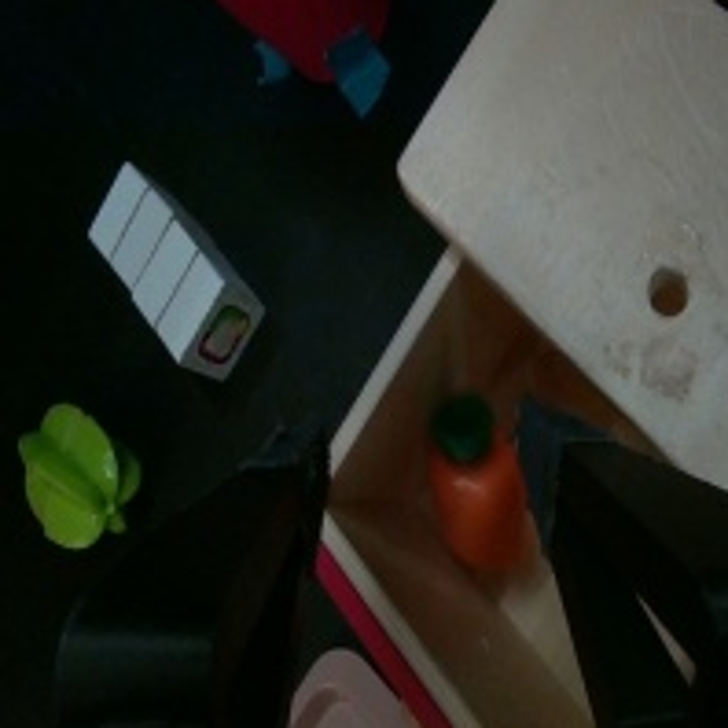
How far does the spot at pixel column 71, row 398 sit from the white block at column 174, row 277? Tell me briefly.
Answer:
Just about 4.6 inches.
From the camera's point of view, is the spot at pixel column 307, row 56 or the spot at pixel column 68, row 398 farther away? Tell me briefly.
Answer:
Farther: the spot at pixel column 68, row 398
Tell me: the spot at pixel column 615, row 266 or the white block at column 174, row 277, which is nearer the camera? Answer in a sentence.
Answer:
The spot at pixel column 615, row 266 is closest.
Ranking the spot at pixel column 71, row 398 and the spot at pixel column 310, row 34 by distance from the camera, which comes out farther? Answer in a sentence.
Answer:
That would be the spot at pixel column 71, row 398.
